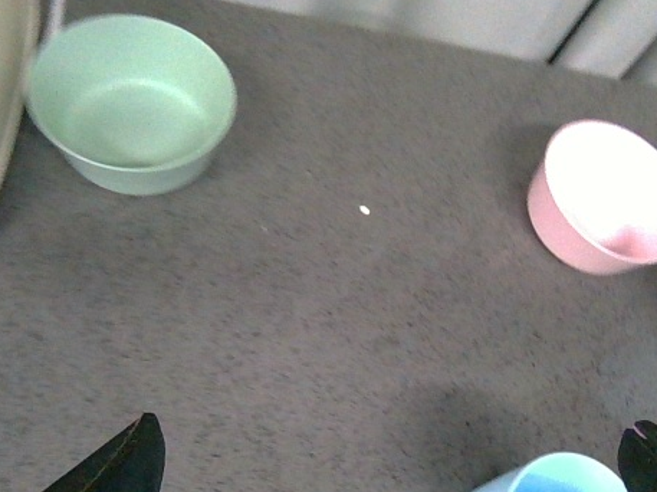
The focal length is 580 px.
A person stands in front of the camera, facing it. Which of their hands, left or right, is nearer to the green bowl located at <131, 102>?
right
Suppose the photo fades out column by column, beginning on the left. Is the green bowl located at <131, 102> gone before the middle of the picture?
yes
